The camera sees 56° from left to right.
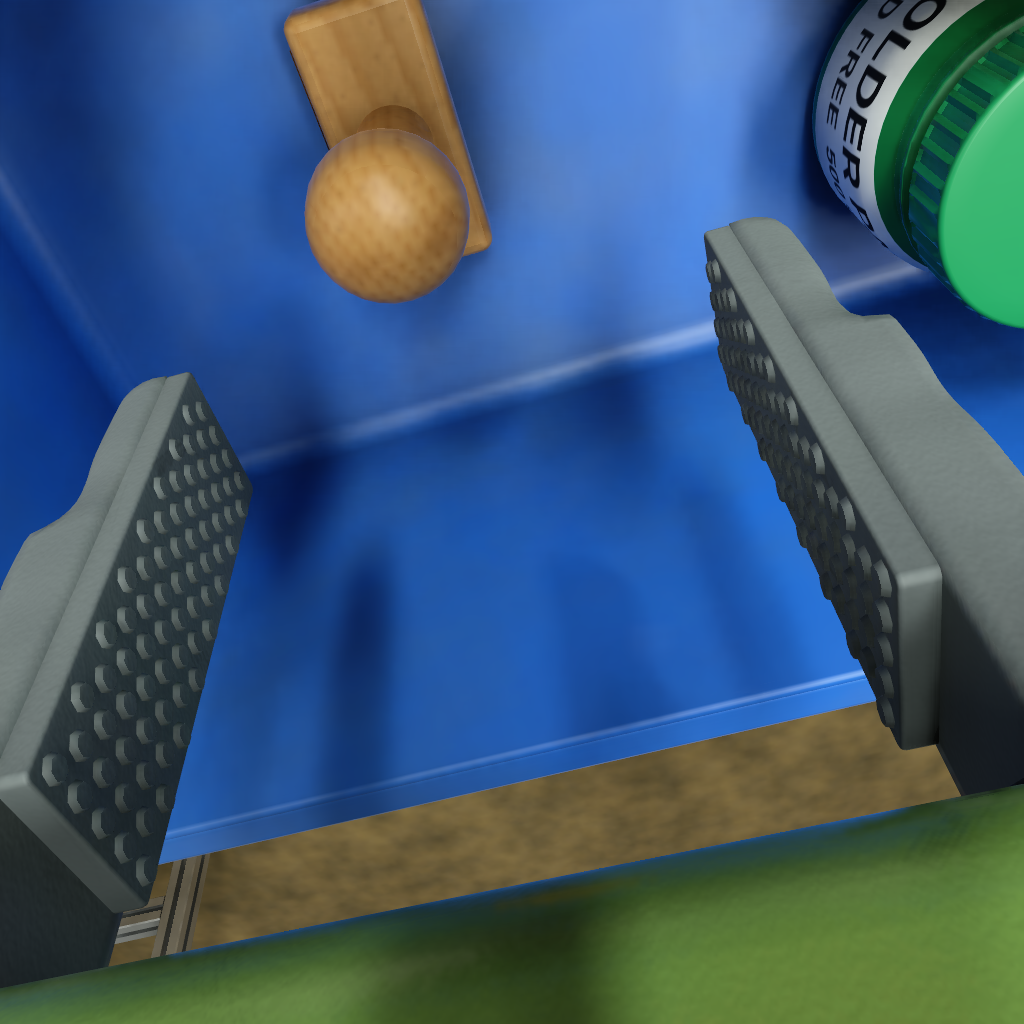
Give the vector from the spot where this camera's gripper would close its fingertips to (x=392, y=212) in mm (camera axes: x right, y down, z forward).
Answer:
(-14, -29, 29)

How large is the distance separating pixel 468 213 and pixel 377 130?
22 millimetres

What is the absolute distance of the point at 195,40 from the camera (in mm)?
222

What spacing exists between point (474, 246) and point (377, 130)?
2.41 inches

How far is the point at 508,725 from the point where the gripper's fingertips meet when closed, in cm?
8.9

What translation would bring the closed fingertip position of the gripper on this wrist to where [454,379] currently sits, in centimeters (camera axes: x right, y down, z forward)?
(-0.9, -1.4, 13.7)

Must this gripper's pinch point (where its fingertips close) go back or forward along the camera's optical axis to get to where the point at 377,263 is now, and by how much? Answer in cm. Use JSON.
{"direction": "forward", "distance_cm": 3.2}

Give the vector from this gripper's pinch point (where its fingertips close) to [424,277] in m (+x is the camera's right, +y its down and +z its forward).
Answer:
(-0.009, -0.020, 0.038)

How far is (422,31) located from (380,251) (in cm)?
6.6

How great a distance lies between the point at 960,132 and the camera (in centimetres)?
17.7

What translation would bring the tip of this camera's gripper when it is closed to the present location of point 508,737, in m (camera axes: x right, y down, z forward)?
(0.007, 0.070, 0.054)

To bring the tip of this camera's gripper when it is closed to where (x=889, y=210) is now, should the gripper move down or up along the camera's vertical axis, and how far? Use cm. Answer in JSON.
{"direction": "up", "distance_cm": 4.1}

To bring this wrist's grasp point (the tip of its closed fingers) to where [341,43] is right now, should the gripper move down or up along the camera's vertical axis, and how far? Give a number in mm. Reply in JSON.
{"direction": "up", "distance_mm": 76}

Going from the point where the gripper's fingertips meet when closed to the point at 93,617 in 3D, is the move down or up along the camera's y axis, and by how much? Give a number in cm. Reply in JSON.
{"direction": "down", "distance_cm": 3.5}

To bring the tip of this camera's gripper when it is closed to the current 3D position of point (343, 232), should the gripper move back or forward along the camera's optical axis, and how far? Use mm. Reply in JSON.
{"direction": "forward", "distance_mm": 31}

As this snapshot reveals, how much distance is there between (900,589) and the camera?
0.245 ft

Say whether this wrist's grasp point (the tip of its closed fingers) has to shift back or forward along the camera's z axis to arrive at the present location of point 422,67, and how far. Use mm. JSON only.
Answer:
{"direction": "forward", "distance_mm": 68}

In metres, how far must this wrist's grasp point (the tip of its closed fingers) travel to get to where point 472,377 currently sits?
0.137

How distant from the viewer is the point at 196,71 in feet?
0.742

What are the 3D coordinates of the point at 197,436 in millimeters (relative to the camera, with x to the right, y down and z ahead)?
(-43, -10, 134)
